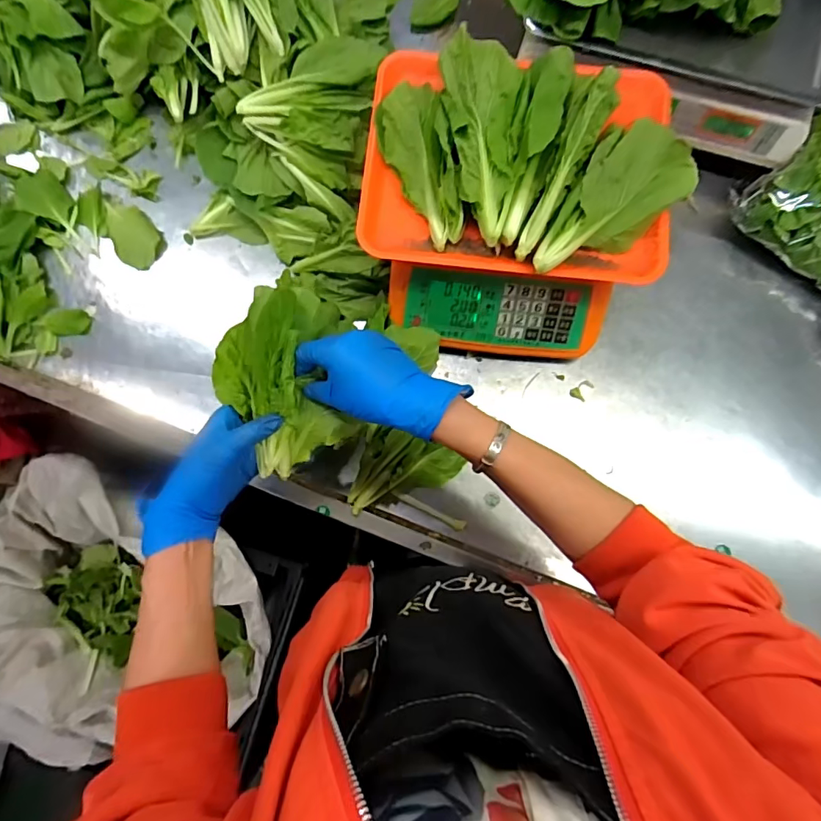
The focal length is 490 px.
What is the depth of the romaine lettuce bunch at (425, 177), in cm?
47.0
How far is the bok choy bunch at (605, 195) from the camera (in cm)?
46.5
